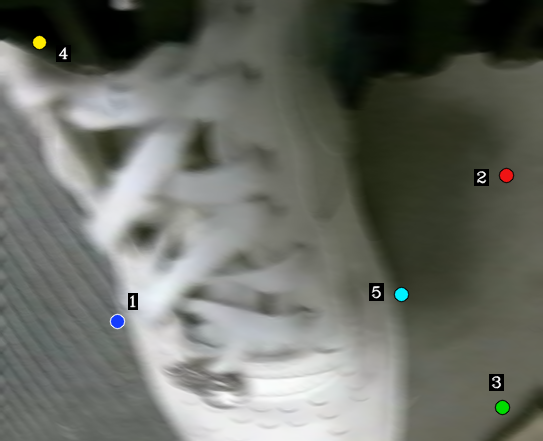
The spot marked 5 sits 20.5 cm from the camera.
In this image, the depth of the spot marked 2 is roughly 19.1 cm.
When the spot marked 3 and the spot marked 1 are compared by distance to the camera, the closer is the spot marked 3.
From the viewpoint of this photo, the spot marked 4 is 7.8 cm away.
